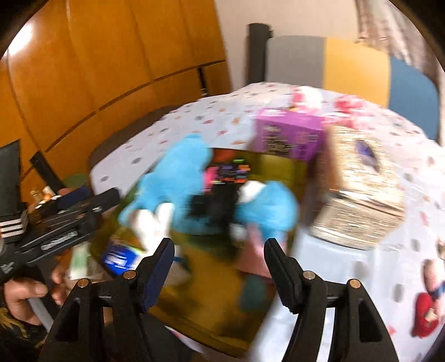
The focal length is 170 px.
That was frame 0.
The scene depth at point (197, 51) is 926 mm.
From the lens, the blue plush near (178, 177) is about 243 mm away.
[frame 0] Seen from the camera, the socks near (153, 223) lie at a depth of 229 mm.
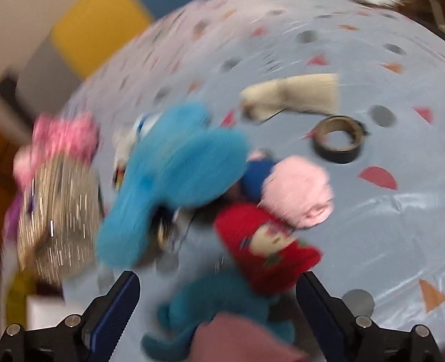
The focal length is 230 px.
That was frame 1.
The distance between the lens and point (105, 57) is 751 mm.
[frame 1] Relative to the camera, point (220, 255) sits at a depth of 198 mm.
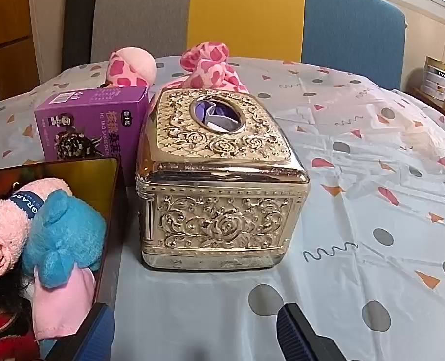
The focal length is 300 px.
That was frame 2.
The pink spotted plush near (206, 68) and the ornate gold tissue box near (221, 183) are 180 mm apart.
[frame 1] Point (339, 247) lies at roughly 159 mm from the camera.
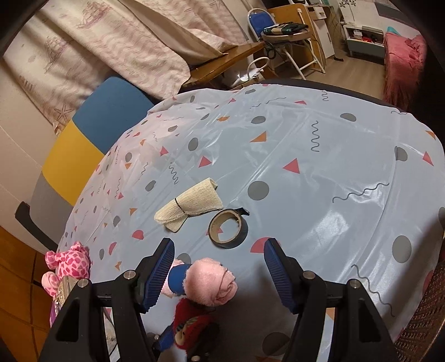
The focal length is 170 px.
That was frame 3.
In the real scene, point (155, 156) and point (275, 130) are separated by 283 mm, point to point.
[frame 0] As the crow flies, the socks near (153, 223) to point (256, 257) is 149 mm.
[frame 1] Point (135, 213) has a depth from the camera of 174 mm.
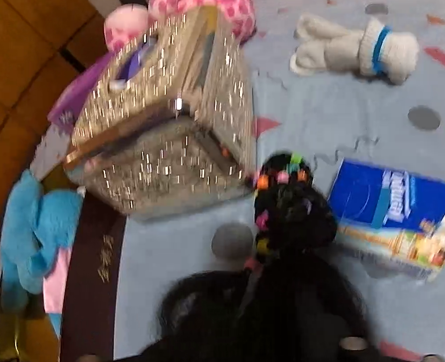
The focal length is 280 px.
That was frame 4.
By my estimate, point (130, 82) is 163 mm from the camera.
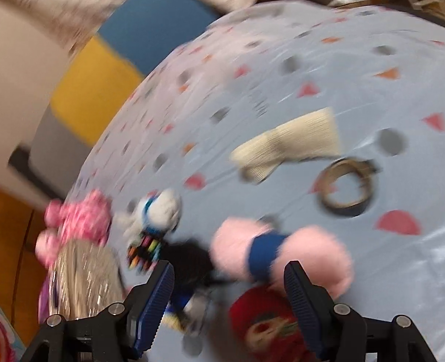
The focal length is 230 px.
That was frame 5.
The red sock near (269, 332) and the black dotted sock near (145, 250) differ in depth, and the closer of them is the red sock.
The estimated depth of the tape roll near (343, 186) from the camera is 176 mm.
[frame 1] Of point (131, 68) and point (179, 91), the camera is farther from point (131, 68).
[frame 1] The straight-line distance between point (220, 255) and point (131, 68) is 565 mm.
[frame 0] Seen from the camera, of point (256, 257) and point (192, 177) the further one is point (192, 177).
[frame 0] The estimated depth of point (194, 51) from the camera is 913 mm.
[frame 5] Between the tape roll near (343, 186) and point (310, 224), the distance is 45 mm.
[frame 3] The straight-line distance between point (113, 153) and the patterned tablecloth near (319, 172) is 667 mm.
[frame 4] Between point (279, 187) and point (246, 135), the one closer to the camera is point (279, 187).
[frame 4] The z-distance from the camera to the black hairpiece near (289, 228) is 127 mm.
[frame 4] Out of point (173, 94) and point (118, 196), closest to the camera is point (173, 94).
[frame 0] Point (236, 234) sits 202 mm from the camera.
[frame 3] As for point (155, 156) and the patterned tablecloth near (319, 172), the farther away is point (155, 156).
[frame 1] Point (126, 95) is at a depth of 474 mm.
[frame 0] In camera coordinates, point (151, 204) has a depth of 247 mm.
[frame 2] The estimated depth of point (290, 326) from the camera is 95 mm.
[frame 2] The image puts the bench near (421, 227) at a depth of 318 mm.
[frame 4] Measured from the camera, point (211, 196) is 195 mm away.
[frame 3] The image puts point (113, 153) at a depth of 561 mm.
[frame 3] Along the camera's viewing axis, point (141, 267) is 80 mm out.
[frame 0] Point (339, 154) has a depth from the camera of 171 mm.
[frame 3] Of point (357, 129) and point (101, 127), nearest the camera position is point (357, 129).
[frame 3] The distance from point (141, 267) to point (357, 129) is 312 mm.
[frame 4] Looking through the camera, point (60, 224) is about 198 mm away.
